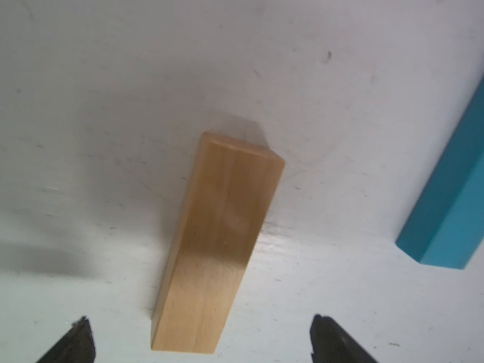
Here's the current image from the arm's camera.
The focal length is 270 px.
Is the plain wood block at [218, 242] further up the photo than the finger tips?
yes
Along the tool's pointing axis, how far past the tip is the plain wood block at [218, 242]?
roughly 0.018 m
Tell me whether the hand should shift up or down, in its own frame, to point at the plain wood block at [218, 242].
up
